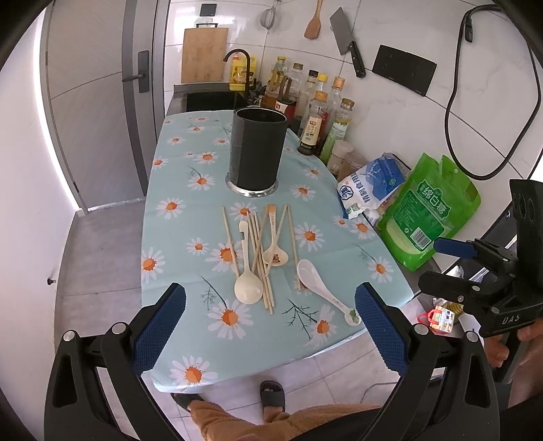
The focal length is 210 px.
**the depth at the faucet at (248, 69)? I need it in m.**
0.914 metres.

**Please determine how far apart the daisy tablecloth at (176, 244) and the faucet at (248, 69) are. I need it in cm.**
107.3 centimetres.

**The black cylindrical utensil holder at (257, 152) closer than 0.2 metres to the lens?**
No.

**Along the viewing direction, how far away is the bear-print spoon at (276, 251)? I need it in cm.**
35.4 centimetres.

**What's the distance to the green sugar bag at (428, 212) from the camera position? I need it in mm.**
324 millimetres.

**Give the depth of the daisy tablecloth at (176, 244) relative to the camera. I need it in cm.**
33.0 centimetres.

